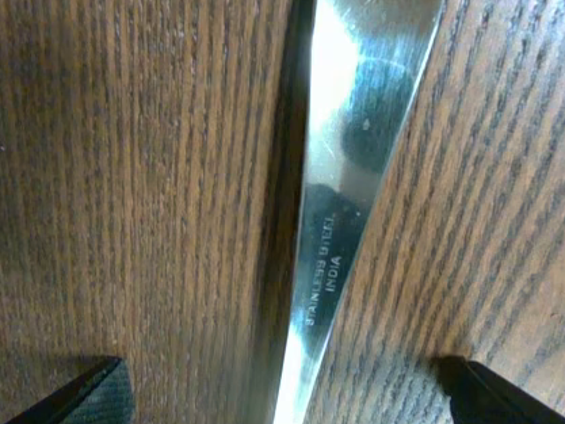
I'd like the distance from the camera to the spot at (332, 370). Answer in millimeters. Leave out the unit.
96
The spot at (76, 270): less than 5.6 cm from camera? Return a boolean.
false
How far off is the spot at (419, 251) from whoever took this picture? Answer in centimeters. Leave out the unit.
9
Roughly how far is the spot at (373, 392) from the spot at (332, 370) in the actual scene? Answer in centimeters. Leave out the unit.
1
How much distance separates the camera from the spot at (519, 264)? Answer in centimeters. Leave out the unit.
9
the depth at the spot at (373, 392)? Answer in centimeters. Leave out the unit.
10
